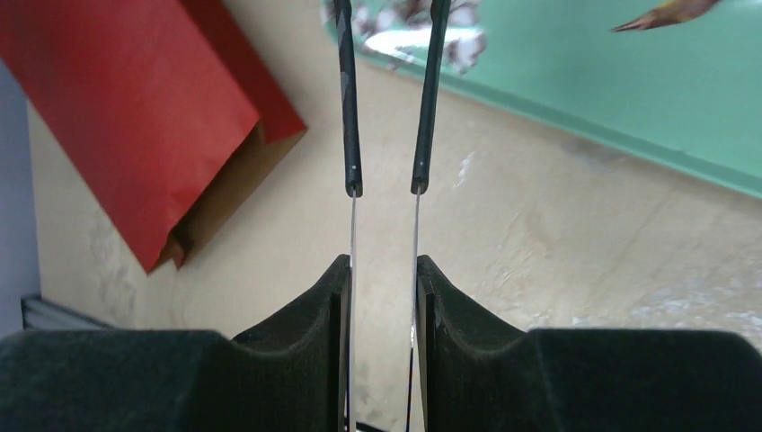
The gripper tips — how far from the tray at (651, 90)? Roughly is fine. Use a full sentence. The distance from the fingertips to the tray at (651, 90) is 20 centimeters.
